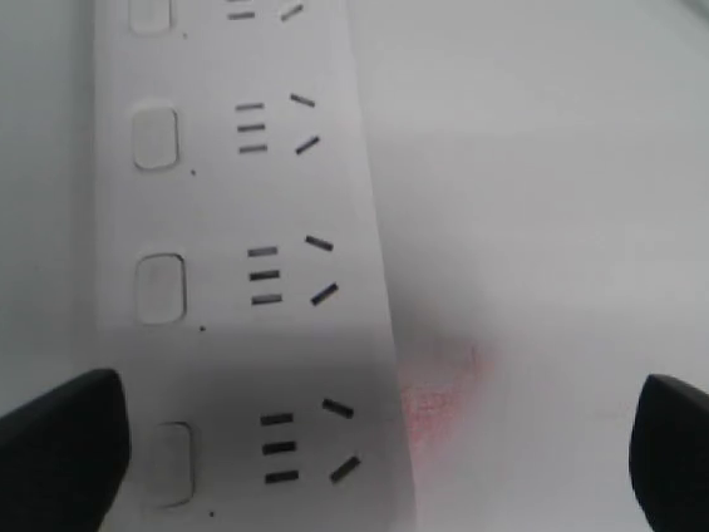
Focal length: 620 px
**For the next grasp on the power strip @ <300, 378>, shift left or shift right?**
From what I can see, left.

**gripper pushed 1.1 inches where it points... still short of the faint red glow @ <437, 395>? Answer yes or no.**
yes

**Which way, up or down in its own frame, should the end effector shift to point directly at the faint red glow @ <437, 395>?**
Move down.

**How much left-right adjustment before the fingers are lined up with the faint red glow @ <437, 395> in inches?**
Just about 0.7 inches to the right.

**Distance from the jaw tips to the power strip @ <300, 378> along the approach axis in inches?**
That'd be 1.3 inches.

